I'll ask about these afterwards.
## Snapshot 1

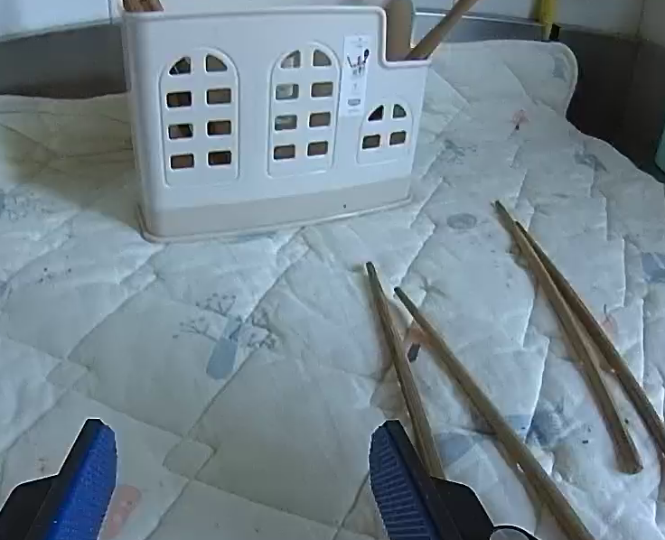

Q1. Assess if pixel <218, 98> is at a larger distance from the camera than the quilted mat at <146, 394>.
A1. yes

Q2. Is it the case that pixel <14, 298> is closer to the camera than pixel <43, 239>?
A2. yes

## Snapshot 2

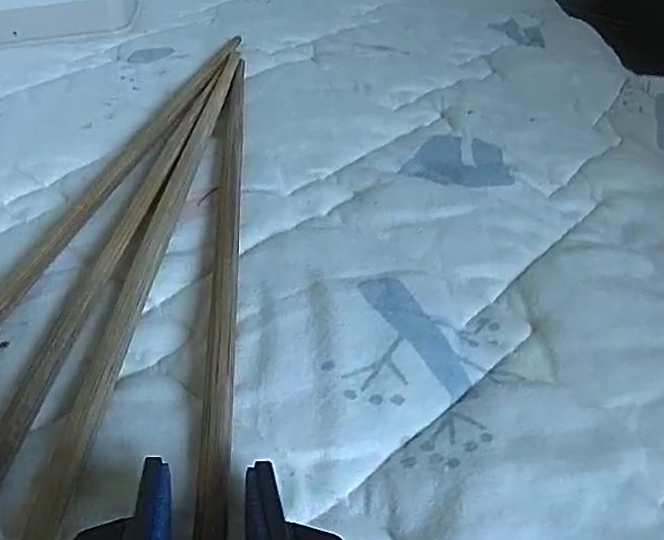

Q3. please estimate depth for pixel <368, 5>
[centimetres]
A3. Its depth is about 36.8 cm.

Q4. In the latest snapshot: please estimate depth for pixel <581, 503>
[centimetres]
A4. Estimated at 13.3 cm.

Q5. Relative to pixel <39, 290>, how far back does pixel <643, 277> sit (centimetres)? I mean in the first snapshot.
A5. by 7.2 cm

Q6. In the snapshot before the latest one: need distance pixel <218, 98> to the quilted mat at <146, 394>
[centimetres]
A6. It's about 16.5 cm.

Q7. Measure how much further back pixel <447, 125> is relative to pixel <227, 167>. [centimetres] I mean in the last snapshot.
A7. Just about 4.4 cm.

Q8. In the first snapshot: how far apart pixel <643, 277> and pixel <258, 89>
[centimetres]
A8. ~29.0 cm

